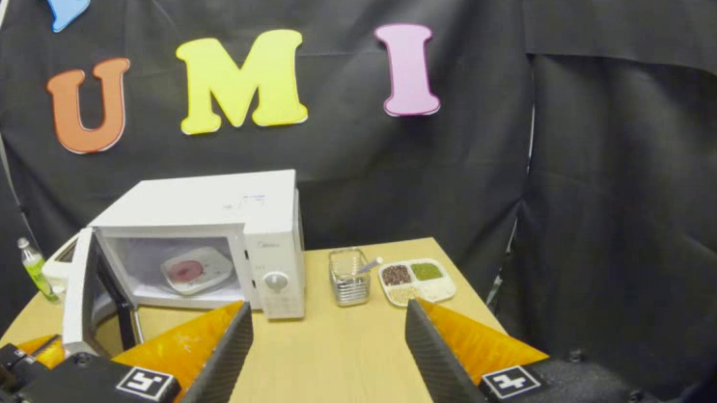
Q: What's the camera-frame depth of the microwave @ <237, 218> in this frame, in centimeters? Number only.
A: 49.7
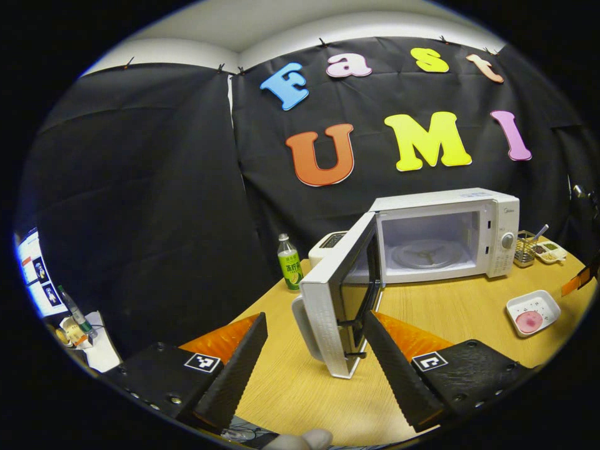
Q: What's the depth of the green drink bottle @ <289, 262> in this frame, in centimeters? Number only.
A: 53.5
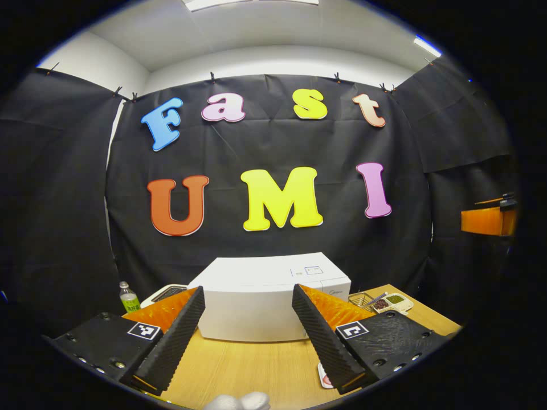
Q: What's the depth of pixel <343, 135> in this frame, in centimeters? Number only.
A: 78.2
